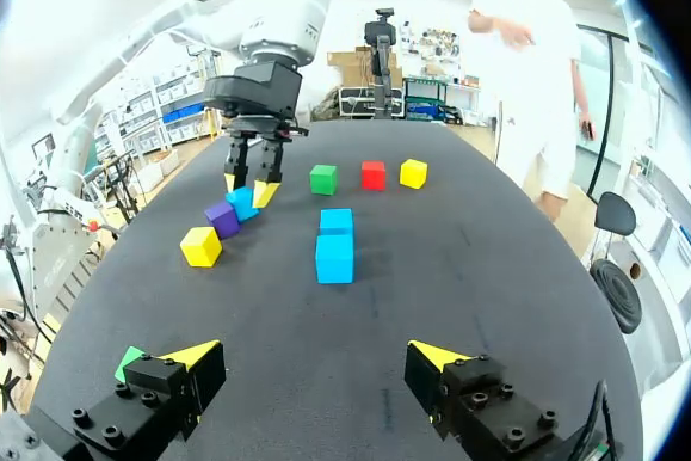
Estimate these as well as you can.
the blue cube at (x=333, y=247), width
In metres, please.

0.030 metres

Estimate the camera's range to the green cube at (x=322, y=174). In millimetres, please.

315 millimetres

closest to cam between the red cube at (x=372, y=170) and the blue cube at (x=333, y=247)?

The blue cube

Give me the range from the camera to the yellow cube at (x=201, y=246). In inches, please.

8.9 inches

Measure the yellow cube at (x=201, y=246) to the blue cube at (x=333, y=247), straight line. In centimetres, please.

12.9 centimetres

